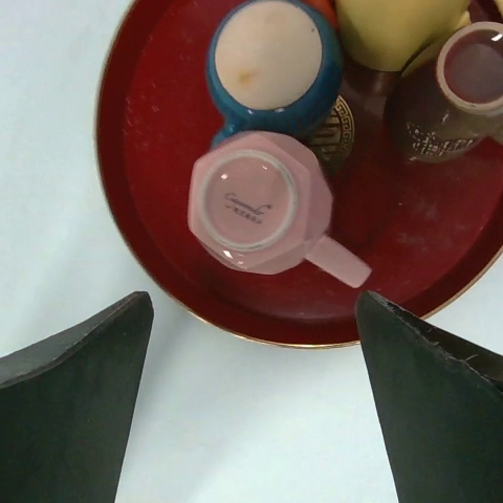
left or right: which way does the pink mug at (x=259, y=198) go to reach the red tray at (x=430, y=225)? right
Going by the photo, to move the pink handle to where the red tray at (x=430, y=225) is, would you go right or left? right
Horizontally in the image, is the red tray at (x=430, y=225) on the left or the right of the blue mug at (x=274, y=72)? right
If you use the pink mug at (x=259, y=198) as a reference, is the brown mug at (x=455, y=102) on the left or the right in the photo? right
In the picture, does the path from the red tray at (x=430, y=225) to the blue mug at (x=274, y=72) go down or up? up
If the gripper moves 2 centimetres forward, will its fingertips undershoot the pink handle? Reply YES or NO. YES
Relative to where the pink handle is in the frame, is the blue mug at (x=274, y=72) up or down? up
